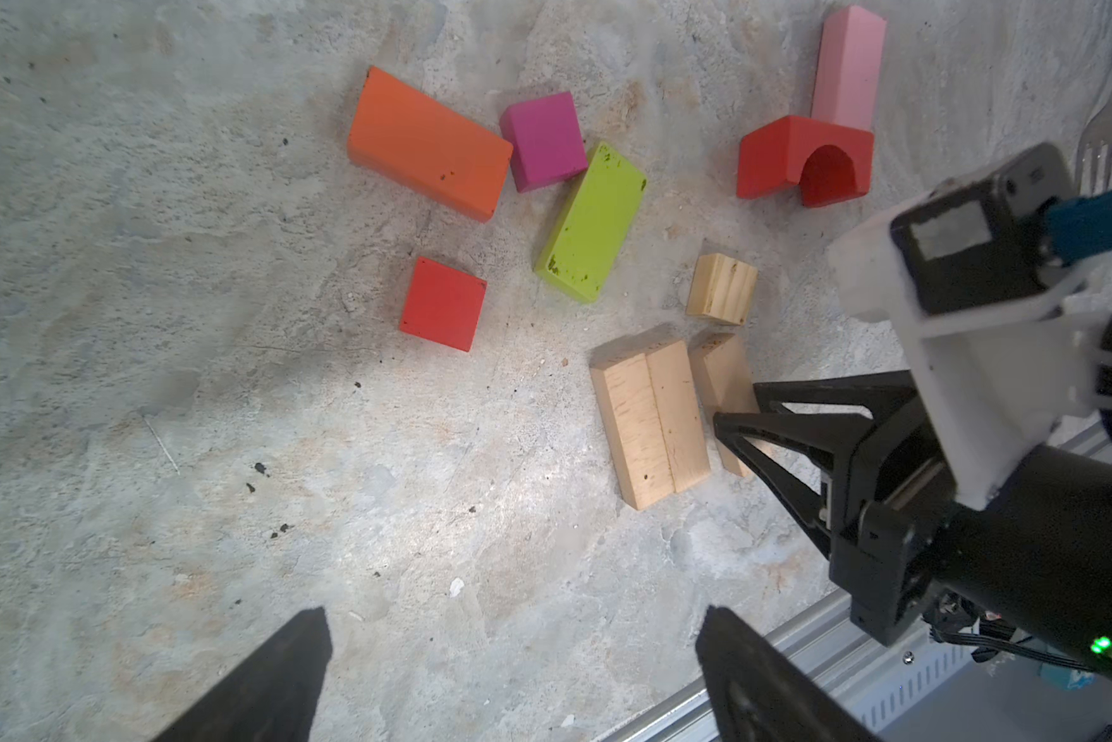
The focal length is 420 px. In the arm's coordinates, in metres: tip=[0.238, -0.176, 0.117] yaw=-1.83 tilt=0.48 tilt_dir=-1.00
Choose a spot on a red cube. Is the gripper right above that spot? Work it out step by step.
Red cube: at (445, 297)
Going straight down, the gripper lands at: (429, 476)
Offset right in the picture ≈ 0.006 m
Offset up in the picture ≈ 0.076 m
Picture right, in the arm's axes = (cos(yaw), sin(yaw)) = (cos(-1.83), sin(-1.83)) = (-0.256, -0.967)
Picture up, in the arm's axes = (-sin(yaw), cos(yaw)) = (0.967, -0.256)
Move = offset right × picture right + offset up × picture up = 0.006 × (-0.256, -0.967) + 0.076 × (0.967, -0.256) = (0.072, -0.025) m
Target = tip + move = (0.238, -0.176) + (0.072, -0.025) = (0.310, -0.201) m
Distance to move = √(0.072² + (-0.025)²) = 0.076 m
Lined up (within 0.02 m)? 0.076 ≥ 0.02, so no
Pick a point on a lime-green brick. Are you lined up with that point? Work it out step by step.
Lime-green brick: at (576, 260)
Going straight down, the gripper lands at: (429, 476)
Offset right in the picture ≈ 0.065 m
Offset up in the picture ≈ 0.093 m
Picture right, in the arm's axes = (cos(yaw), sin(yaw)) = (cos(-1.83), sin(-1.83)) = (-0.256, -0.967)
Picture up, in the arm's axes = (-sin(yaw), cos(yaw)) = (0.967, -0.256)
Move = offset right × picture right + offset up × picture up = 0.065 × (-0.256, -0.967) + 0.093 × (0.967, -0.256) = (0.073, -0.087) m
Target = tip + move = (0.238, -0.176) + (0.073, -0.087) = (0.311, -0.263) m
Distance to move = √(0.073² + (-0.087)²) = 0.114 m
Lined up (within 0.02 m)? 0.114 ≥ 0.02, so no
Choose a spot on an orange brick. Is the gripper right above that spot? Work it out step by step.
Orange brick: at (411, 139)
Going straight down, the gripper lands at: (429, 476)
Offset right in the picture ≈ -0.007 m
Offset up in the picture ≈ 0.132 m
Picture right, in the arm's axes = (cos(yaw), sin(yaw)) = (cos(-1.83), sin(-1.83)) = (-0.256, -0.967)
Picture up, in the arm's axes = (-sin(yaw), cos(yaw)) = (0.967, -0.256)
Move = offset right × picture right + offset up × picture up = -0.007 × (-0.256, -0.967) + 0.132 × (0.967, -0.256) = (0.129, -0.027) m
Target = tip + move = (0.238, -0.176) + (0.129, -0.027) = (0.367, -0.203) m
Distance to move = √(0.129² + (-0.027)²) = 0.132 m
Lined up (within 0.02 m)? 0.132 ≥ 0.02, so no
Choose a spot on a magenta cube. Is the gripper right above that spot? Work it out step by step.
Magenta cube: at (538, 123)
Going straight down, the gripper lands at: (429, 476)
Offset right in the picture ≈ 0.045 m
Offset up in the picture ≈ 0.144 m
Picture right, in the arm's axes = (cos(yaw), sin(yaw)) = (cos(-1.83), sin(-1.83)) = (-0.256, -0.967)
Picture up, in the arm's axes = (-sin(yaw), cos(yaw)) = (0.967, -0.256)
Move = offset right × picture right + offset up × picture up = 0.045 × (-0.256, -0.967) + 0.144 × (0.967, -0.256) = (0.128, -0.080) m
Target = tip + move = (0.238, -0.176) + (0.128, -0.080) = (0.366, -0.256) m
Distance to move = √(0.128² + (-0.080)²) = 0.151 m
Lined up (within 0.02 m)? 0.151 ≥ 0.02, so no
